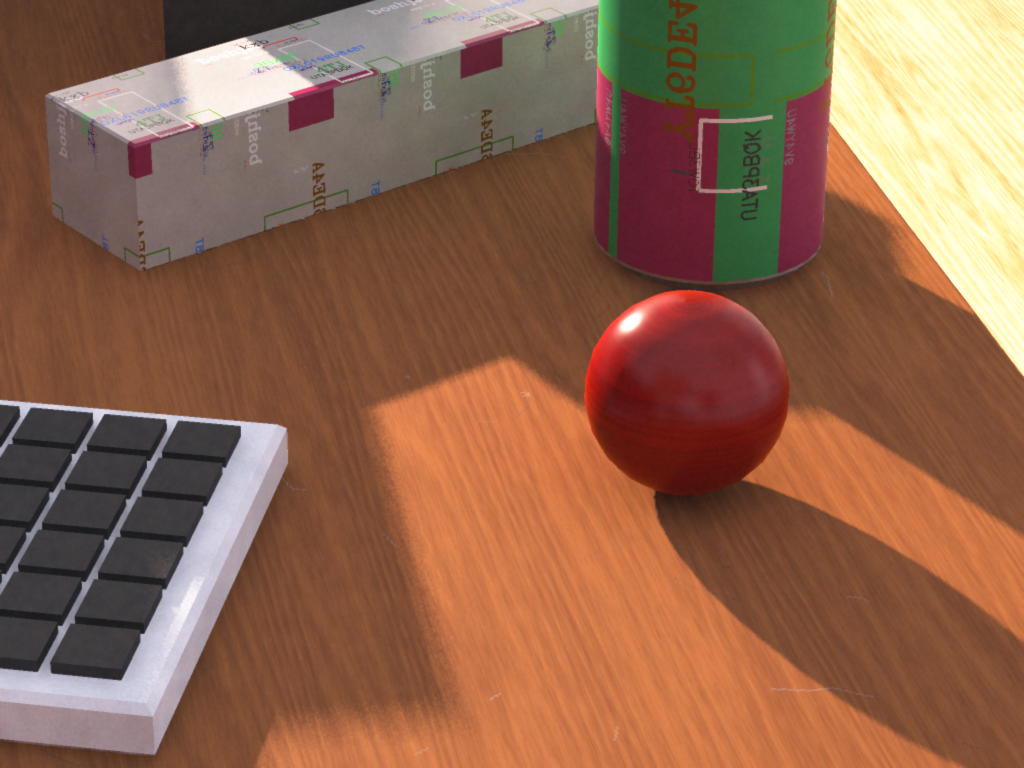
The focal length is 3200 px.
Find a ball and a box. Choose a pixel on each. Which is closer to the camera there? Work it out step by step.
Ball: pixel (687, 392), depth ≈ 77.0 cm
Box: pixel (313, 118), depth ≈ 92.7 cm
Comparison: 77.0 < 92.7
Closer to the camera: ball
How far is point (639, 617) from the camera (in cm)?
75.1
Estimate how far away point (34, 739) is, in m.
0.700
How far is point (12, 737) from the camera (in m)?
0.701
